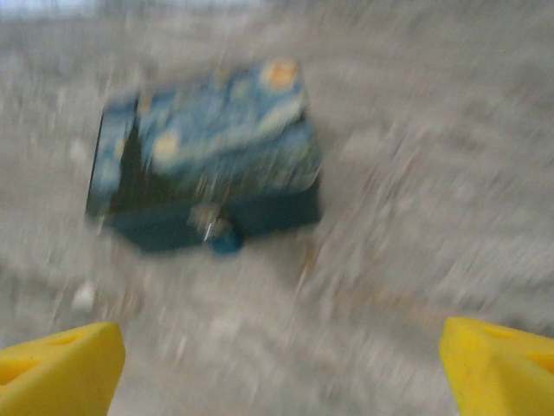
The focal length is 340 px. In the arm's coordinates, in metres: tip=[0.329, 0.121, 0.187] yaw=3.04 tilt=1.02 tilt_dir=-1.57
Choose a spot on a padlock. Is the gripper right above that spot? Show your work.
Padlock: at (227, 238)
Going straight down, the gripper lands at: (321, 387)
Error right in the picture ≈ -0.065 m
Error up in the picture ≈ 0.105 m
Picture right, in the arm's axes = (cos(yaw), sin(yaw)) = (cos(3.04), sin(3.04)) = (-0.995, 0.101)
Picture up, in the arm's axes = (-sin(yaw), cos(yaw)) = (-0.101, -0.995)
Move = error right × picture right + error up × picture up = -0.065 × (-0.995, 0.101) + 0.105 × (-0.101, -0.995) = (0.054, -0.111) m
Target = tip + move = (0.329, 0.121) + (0.054, -0.111) = (0.383, 0.010) m
Length of the move = √(0.054² + (-0.111)²) = 0.123 m
Lined up (within 0.02 m)? 0.123 ≥ 0.02, so no
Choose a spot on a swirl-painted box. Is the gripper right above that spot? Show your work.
Swirl-painted box: at (215, 147)
Going straight down, the gripper lands at: (321, 387)
Error right in the picture ≈ -0.062 m
Error up in the picture ≈ 0.156 m
Picture right, in the arm's axes = (cos(yaw), sin(yaw)) = (cos(3.04), sin(3.04)) = (-0.995, 0.101)
Picture up, in the arm's axes = (-sin(yaw), cos(yaw)) = (-0.101, -0.995)
Move = error right × picture right + error up × picture up = -0.062 × (-0.995, 0.101) + 0.156 × (-0.101, -0.995) = (0.046, -0.161) m
Target = tip + move = (0.329, 0.121) + (0.046, -0.161) = (0.375, -0.040) m
Length of the move = √(0.046² + (-0.161)²) = 0.167 m
Lined up (within 0.02 m)? 0.167 ≥ 0.02, so no
